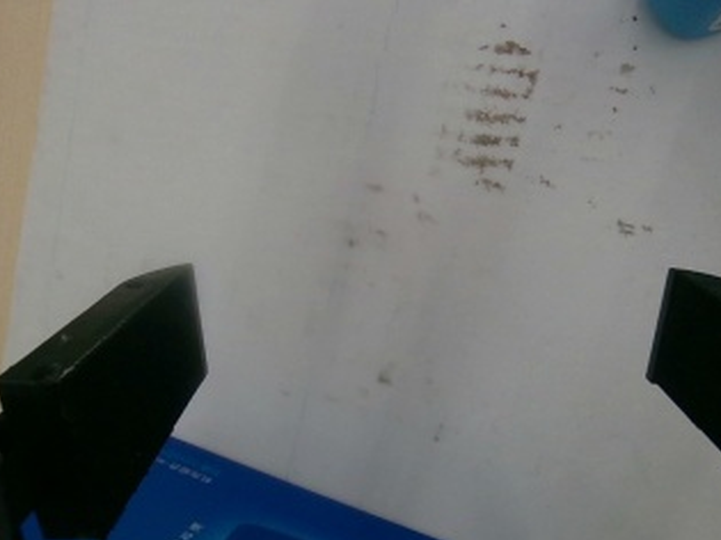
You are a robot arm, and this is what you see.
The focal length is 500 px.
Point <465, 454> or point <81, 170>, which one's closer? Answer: point <465, 454>
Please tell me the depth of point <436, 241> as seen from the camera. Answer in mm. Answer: around 255 mm
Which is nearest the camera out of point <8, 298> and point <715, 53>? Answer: point <715, 53>
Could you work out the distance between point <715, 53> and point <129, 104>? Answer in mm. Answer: around 303 mm
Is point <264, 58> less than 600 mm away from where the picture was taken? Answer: yes
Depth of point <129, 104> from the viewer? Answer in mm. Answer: around 290 mm
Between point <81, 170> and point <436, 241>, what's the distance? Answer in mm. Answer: around 217 mm
